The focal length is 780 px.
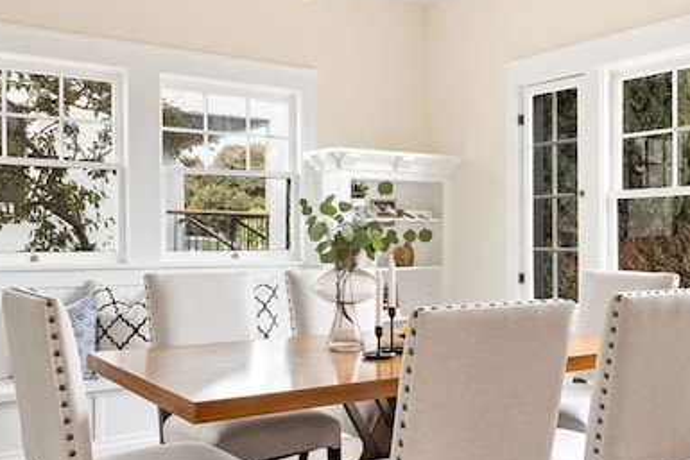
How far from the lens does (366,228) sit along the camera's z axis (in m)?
2.68

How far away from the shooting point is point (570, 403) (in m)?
3.07

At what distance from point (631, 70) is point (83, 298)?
312 centimetres

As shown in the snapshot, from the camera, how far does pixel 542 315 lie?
71.9 inches

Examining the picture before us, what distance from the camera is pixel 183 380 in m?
2.16

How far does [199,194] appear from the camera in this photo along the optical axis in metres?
4.65

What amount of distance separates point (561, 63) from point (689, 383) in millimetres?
2642

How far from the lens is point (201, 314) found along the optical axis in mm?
3194

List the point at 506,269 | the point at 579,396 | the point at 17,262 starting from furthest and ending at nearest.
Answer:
the point at 506,269 → the point at 17,262 → the point at 579,396

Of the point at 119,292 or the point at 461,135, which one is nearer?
the point at 119,292

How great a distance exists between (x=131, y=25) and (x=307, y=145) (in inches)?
48.9

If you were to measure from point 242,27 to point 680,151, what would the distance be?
257cm

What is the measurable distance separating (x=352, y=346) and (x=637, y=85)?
245cm

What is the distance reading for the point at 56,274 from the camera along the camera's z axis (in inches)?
162

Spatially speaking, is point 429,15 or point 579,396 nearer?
point 579,396

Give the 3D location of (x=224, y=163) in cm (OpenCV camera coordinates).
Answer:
(-72, -40, 474)

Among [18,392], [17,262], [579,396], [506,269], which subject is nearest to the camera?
[18,392]

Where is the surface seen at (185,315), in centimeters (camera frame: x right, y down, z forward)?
(-64, 35, 316)

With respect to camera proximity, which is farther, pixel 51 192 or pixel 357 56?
pixel 357 56

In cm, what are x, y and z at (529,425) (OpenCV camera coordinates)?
(45, 47, 187)

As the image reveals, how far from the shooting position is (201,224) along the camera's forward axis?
4.66m

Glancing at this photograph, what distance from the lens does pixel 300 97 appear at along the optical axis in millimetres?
4949

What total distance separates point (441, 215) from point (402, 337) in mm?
2525
